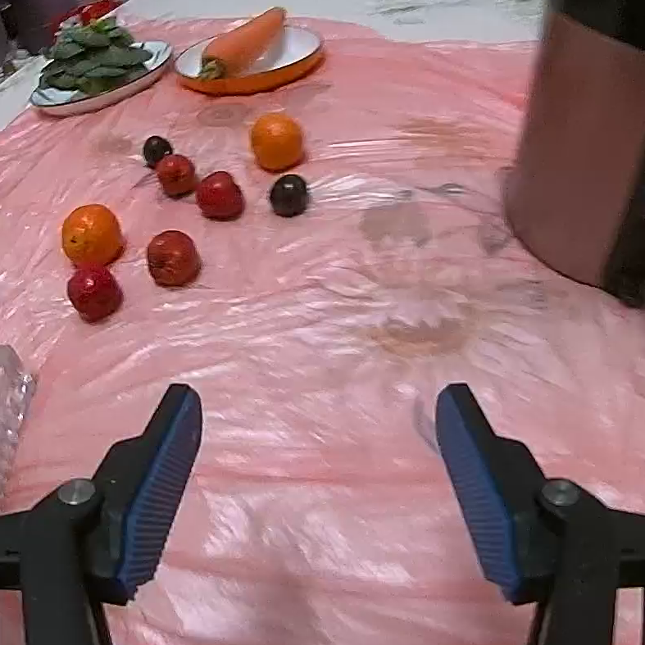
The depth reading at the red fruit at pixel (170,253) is twenty-nine centimetres.
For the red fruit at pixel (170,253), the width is three centimetres.
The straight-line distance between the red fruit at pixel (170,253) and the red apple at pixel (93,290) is five centimetres.
